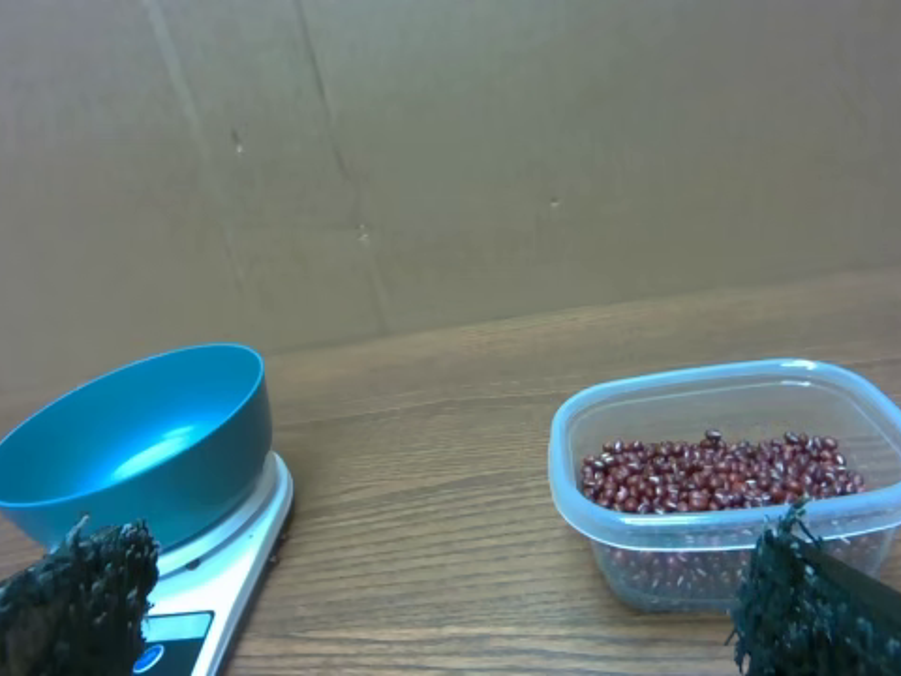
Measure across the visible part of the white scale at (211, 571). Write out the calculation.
True size ≈ 5.2 cm
Opposite edges: (175, 548), (253, 588)
Size in pixels = √((253 − 175)² + (588 − 548)²) = 88 px
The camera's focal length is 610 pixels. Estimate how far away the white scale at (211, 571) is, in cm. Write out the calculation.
Depth = focal length × true size ÷ size in pixels = 610 × 5.2 ÷ 88 = 36.0 cm
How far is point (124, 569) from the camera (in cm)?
8.6
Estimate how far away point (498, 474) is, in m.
0.409
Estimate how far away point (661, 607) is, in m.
0.285
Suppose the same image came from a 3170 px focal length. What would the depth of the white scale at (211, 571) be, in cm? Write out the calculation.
Depth = focal length × true size ÷ size in pixels = 3170 × 5.2 ÷ 88 = 187.3 cm
